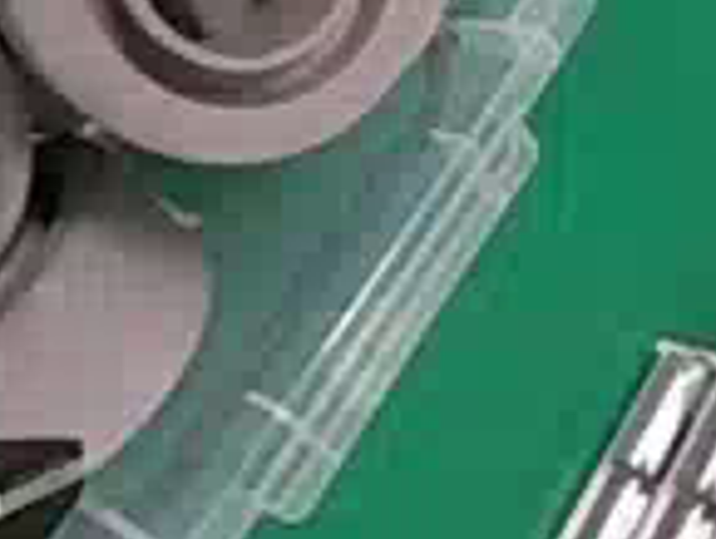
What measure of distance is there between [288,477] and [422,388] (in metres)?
0.221

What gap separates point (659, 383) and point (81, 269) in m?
0.387

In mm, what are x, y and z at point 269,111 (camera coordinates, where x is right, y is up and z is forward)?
(-20, 37, 256)

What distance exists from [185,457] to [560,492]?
12.80 inches

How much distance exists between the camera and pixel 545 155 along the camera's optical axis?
52.7 centimetres

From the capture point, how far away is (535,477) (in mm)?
563

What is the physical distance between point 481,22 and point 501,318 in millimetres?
223

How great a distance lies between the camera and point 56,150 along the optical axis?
290 millimetres

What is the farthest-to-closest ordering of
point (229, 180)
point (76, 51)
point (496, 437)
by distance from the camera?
point (496, 437), point (229, 180), point (76, 51)

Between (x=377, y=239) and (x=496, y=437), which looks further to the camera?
(x=496, y=437)

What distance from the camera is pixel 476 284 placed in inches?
20.24

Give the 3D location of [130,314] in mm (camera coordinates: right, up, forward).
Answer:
(-57, -11, 291)

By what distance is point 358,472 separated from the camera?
489 mm

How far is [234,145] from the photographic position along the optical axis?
25.5cm

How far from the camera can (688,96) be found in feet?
1.930

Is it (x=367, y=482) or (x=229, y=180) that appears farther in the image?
(x=367, y=482)

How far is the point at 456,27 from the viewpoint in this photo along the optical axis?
340mm

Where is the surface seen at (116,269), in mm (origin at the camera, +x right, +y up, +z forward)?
(-60, 0, 289)

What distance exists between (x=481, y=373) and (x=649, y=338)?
13.1 cm

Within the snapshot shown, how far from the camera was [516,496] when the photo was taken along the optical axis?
0.554m

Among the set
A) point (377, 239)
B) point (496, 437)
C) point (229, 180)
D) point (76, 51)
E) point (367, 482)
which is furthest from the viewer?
point (496, 437)

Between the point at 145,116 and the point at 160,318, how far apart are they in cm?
6.8

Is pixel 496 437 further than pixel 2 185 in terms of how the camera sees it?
Yes
